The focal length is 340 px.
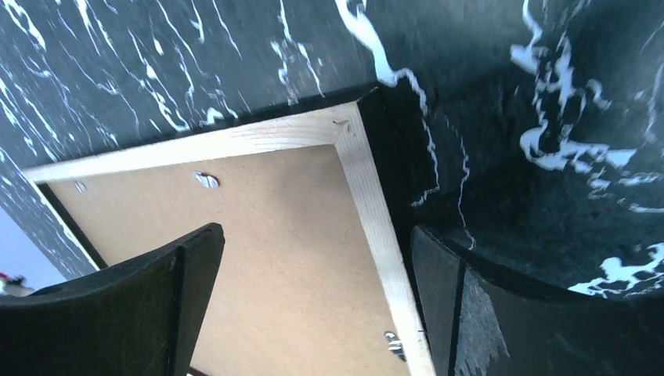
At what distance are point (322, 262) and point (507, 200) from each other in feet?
0.345

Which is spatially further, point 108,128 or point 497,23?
point 108,128

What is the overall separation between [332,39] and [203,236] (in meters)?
0.091

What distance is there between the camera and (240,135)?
165 mm

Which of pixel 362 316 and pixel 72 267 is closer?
pixel 362 316

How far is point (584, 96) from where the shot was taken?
0.336 feet

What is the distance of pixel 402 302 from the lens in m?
0.162

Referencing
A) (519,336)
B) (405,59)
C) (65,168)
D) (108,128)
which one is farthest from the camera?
(65,168)

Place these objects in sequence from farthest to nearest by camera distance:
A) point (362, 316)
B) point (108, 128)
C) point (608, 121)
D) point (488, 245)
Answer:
point (108, 128) → point (362, 316) → point (488, 245) → point (608, 121)

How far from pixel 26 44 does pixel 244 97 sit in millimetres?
221

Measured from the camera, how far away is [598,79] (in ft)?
0.323

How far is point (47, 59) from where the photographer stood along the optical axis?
256mm

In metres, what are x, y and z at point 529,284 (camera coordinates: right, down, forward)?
(0.046, 0.022, 0.079)

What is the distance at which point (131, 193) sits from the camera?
281mm

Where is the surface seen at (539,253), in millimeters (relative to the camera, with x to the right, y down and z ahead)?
(83, 25, 136)

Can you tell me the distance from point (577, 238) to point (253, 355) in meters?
0.311

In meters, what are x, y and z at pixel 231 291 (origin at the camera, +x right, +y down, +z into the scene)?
(-0.084, 0.083, 0.282)

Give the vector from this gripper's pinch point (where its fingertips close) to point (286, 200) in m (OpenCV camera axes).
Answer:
(-0.017, -0.013, 0.034)

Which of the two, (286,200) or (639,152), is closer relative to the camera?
(639,152)

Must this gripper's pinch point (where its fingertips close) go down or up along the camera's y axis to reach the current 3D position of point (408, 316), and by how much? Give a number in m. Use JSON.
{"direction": "down", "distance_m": 0.044}

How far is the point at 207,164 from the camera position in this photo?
203mm

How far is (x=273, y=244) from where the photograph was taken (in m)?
0.213

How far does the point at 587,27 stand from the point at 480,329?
8.8cm

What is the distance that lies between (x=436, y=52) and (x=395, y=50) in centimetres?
1.5

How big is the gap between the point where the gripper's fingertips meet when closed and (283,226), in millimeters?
52

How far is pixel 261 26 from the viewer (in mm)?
146

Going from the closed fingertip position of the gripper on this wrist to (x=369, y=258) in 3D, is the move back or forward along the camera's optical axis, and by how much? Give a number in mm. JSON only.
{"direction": "forward", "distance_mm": 23}
